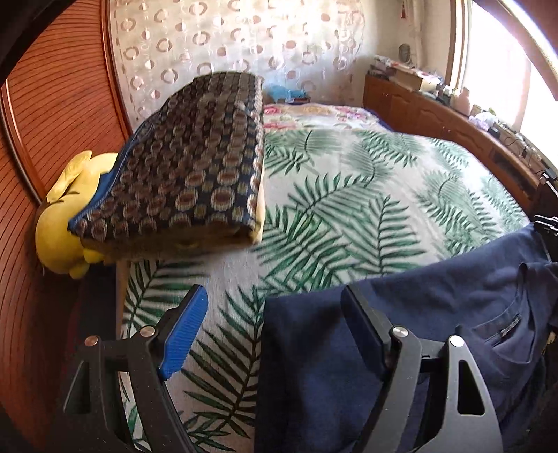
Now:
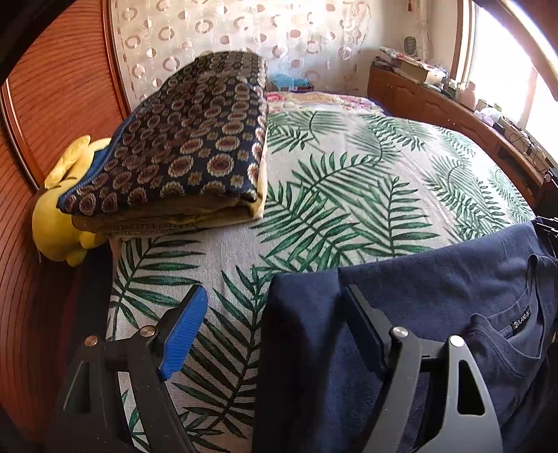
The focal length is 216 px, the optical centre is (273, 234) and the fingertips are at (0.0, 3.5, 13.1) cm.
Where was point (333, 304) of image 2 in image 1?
[326, 320]
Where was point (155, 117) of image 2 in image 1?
[157, 142]
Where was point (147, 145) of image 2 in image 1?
[152, 171]
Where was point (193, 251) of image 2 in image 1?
[198, 272]
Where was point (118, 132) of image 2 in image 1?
[122, 155]
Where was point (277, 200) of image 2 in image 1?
[274, 224]
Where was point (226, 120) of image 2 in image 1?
[226, 150]
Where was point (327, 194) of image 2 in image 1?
[321, 217]
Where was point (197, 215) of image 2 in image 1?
[202, 241]
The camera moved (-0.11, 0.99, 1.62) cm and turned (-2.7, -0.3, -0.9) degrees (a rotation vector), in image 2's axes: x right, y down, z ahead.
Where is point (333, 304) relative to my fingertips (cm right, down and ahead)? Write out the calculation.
Same point in image 1: (326, 320)
Lens distortion: small
With the camera's turn undone = (326, 320) rotated by (2.7, 0.3, 0.9) degrees = (325, 309)
Parallax in x = 325 - 333 = -8 px, too small to triangulate
Depth by eye ≈ 10.9 cm
Right of the camera ≈ 3.2 cm
Down from the camera ≈ 3.8 cm
Offset = (right, down, depth) - fingertips = (3.2, 3.8, 10.9) - (0.0, 3.5, 13.1) = (3.2, 0.3, -2.2) cm
Between the fingers? maybe
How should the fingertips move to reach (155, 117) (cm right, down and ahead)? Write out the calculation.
Same point in image 1: (157, 142)
Lens distortion: too large to triangulate
Depth by eye ≈ 17.4 cm
Right of the camera ≈ -12.3 cm
Down from the camera ≈ -12.2 cm
Offset = (right, down, depth) - fingertips = (-12.3, -12.2, 17.4) - (0.0, 3.5, 13.1) = (-12.3, -15.7, 4.3) cm
Between the fingers? no
